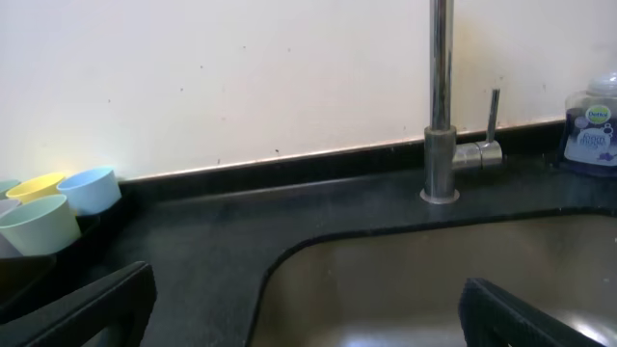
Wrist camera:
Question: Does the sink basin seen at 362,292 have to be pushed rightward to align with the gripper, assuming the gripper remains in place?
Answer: no

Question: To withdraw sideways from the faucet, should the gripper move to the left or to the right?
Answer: left

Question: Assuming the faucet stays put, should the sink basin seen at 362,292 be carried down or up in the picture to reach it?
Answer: up

